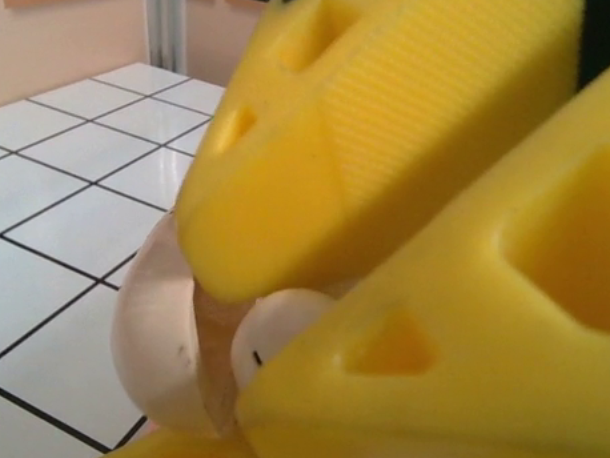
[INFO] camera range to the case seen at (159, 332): 63 mm.
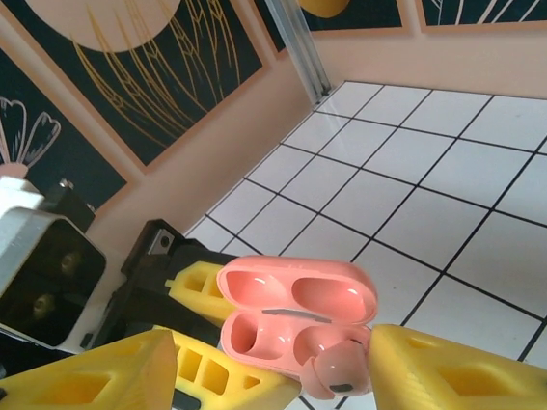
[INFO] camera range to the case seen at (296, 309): 134 mm.
